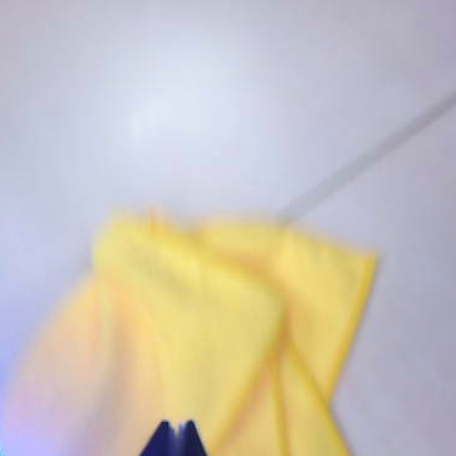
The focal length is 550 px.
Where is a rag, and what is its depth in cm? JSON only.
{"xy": [222, 349], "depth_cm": 29.4}
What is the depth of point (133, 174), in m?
0.353
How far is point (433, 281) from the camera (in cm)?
30.9
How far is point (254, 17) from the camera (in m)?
0.390
